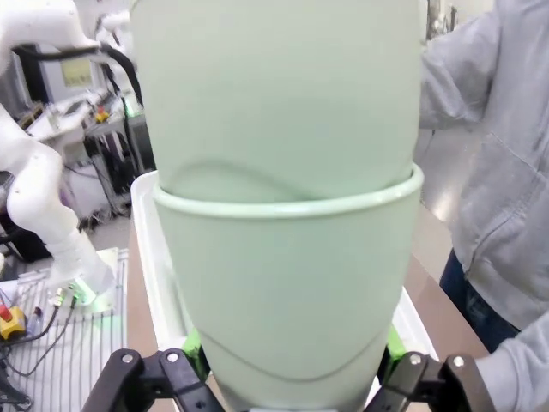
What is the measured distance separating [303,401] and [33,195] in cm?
64.9

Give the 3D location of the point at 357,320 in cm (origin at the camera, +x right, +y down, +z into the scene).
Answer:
(2.1, 2.7, 7.5)

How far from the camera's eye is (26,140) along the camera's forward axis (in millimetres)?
509

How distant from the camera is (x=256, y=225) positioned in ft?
0.197

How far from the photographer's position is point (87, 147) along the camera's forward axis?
1.971 meters

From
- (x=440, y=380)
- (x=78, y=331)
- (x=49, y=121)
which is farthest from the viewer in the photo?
(x=49, y=121)

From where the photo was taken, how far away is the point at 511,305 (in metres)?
0.431

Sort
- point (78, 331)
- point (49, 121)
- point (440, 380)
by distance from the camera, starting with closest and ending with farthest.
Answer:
point (440, 380), point (78, 331), point (49, 121)

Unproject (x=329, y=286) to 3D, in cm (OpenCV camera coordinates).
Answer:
(1.2, 1.6, 6.7)

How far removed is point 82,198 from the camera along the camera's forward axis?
2.113 meters

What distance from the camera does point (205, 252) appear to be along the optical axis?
0.068 meters

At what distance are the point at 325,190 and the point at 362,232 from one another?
1.2 centimetres

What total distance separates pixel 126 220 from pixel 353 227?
2.459 m

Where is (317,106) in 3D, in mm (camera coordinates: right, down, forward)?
(8, -20, 53)

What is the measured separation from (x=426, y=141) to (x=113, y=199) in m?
3.212

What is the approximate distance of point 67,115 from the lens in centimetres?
210.5

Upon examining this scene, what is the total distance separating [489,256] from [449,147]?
3.081m

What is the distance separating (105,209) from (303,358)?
260.4 cm

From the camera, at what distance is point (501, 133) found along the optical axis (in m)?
0.387

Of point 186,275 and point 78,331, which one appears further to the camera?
point 78,331

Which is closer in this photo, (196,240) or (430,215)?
(196,240)

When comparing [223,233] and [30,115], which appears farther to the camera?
[30,115]

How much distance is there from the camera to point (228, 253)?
2.56 inches
